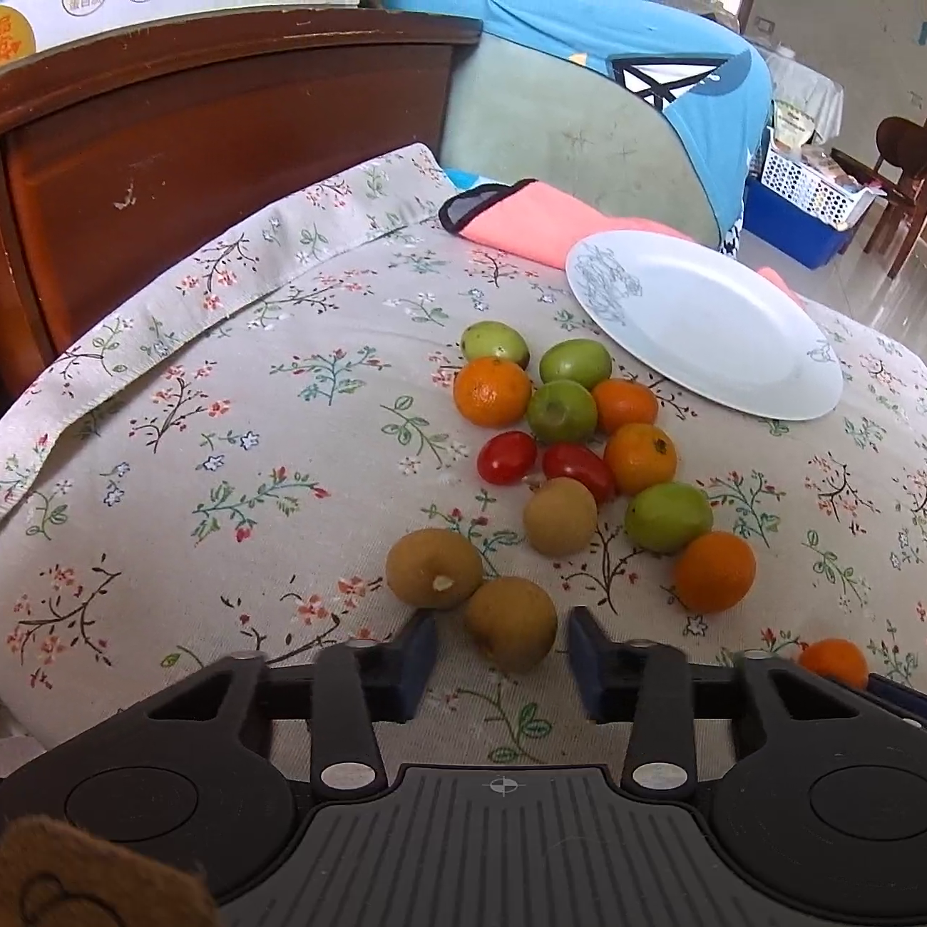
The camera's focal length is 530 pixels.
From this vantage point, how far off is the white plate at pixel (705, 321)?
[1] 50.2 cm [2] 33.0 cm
[2]
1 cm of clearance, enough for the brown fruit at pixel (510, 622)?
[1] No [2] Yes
[1]
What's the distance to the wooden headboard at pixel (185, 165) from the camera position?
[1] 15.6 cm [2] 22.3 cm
[2]
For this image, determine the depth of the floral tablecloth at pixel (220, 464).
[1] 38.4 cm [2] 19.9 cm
[2]
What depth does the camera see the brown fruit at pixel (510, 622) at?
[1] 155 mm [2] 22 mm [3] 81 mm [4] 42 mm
[1]
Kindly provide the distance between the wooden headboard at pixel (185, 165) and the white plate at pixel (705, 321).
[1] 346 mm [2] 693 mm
[1]
